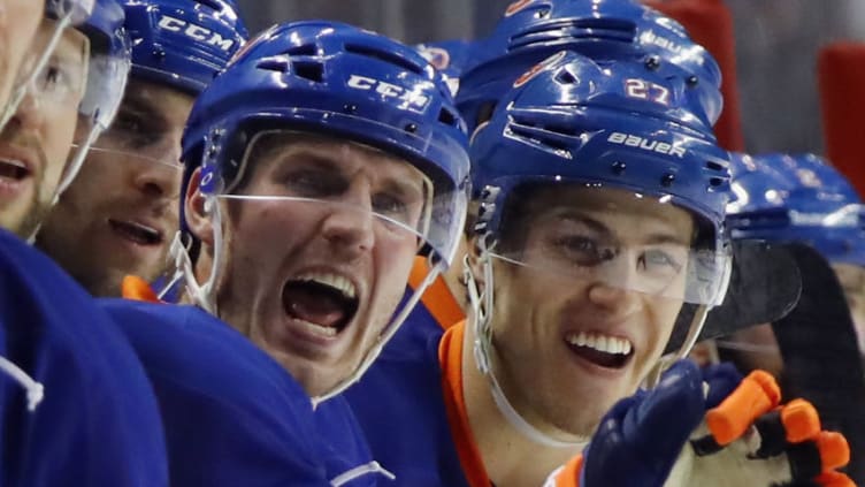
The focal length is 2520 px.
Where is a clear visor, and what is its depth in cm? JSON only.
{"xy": [352, 188], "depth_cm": 178.8}
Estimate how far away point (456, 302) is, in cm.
228.1
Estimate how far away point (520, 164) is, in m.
2.026
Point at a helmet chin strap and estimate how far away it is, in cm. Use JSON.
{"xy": [485, 349], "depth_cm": 205.4}
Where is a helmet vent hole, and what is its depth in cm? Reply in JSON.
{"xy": [384, 56], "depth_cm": 183.3}
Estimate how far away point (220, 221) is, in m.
1.795
